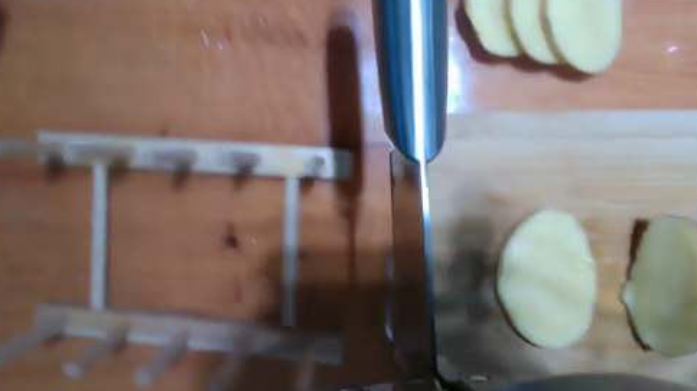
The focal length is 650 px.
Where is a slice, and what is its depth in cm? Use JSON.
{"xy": [549, 273], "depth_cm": 41.8}
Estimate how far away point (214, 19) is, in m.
0.44
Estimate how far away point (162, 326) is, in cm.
44.5
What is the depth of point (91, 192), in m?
0.46
